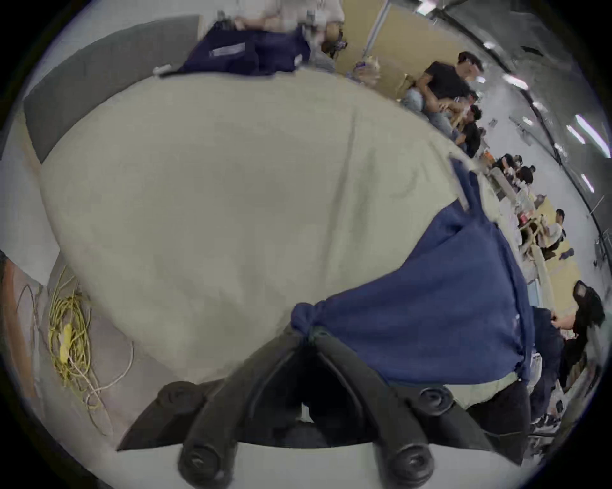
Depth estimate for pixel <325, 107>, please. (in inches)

From the viewpoint of this photo, pixel <325, 107> is 12.6 inches away.

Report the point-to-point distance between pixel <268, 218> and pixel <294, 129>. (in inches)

Pixel <294, 129> lies at a distance from pixel <268, 218> of about 6.8 inches.

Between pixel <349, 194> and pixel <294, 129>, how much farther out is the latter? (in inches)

The extra depth of pixel <294, 129> over pixel <349, 194> is 1.6 inches.

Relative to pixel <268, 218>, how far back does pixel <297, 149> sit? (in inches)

Along the optical axis, pixel <297, 149> is offset behind pixel <268, 218> by 2.2 inches.

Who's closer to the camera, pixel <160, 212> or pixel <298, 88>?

Out of pixel <160, 212> and pixel <298, 88>, closest to the camera is pixel <160, 212>.

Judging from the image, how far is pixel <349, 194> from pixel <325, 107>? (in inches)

The actual distance between pixel <349, 194> and pixel <325, 107> is close to 10.7 inches.

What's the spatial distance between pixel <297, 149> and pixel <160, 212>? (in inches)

The segment joining pixel <297, 149> and pixel <160, 212> has a length of 7.0 inches.

